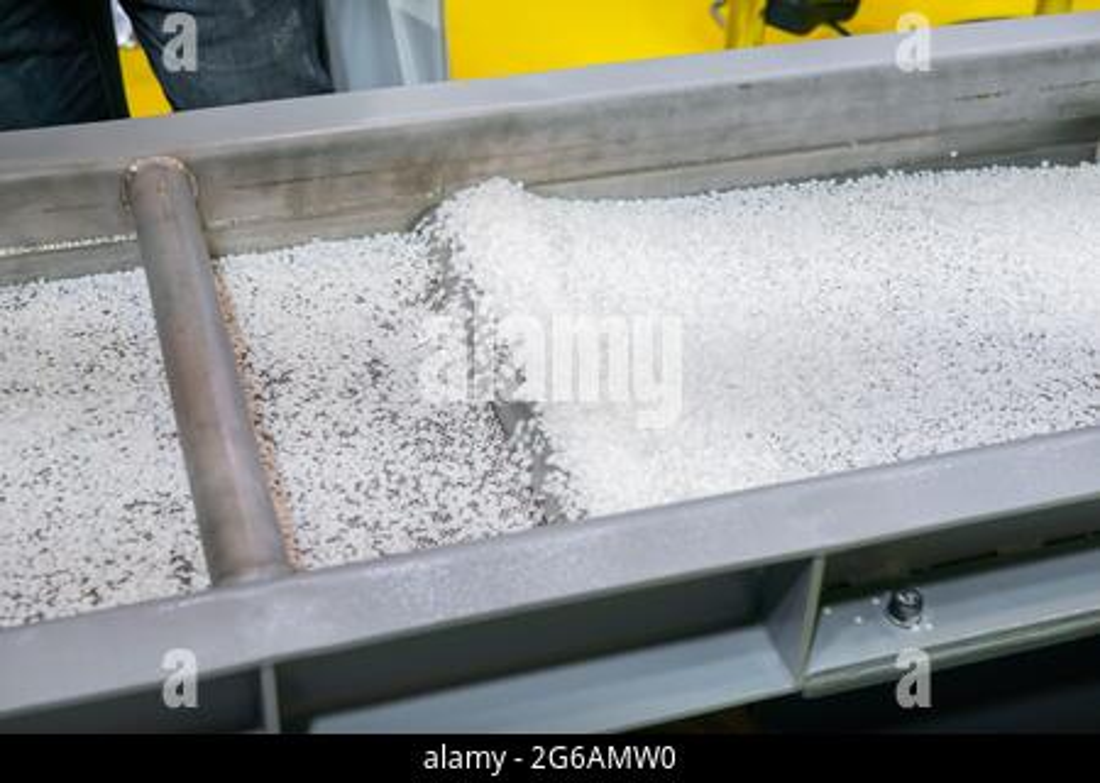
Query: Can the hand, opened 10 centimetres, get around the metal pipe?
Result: Yes
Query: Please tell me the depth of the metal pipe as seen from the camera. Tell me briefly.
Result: It's roughly 161 centimetres from the lens.
